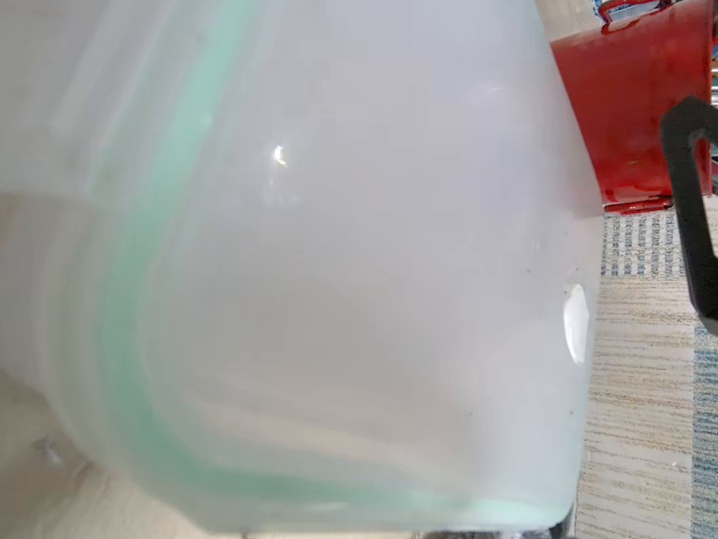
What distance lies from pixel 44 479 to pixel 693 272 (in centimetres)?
21.9

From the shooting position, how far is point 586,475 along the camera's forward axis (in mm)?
468

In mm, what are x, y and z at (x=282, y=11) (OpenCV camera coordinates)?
(-10, -34, 68)

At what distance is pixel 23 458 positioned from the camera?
0.335 feet

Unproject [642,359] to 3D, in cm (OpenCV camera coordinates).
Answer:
(31.3, 9.3, 46.0)

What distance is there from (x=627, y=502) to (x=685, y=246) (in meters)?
0.389

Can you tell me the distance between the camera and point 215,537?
13.3cm

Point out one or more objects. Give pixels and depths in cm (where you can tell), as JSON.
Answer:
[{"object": "clear box", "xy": [311, 224]}, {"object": "red pencil cup", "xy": [633, 112], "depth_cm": 20.9}]

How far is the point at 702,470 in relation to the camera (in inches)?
15.72

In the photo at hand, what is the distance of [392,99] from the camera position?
86mm

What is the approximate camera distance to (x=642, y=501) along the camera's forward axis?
42.8 centimetres

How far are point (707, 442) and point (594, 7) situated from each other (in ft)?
1.504

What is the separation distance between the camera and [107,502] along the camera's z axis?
0.371 feet

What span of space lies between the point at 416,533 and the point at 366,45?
20.1 cm

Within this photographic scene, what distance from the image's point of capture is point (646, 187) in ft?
0.723
